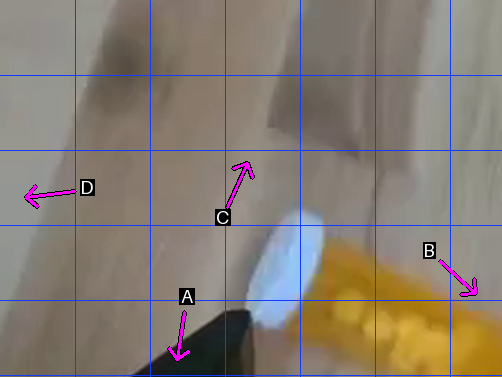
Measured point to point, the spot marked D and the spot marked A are four inches apart.
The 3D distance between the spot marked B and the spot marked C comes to three inches.
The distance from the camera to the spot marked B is seven inches.
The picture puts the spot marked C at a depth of seven inches.
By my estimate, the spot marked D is seven inches from the camera.
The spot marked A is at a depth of three inches.
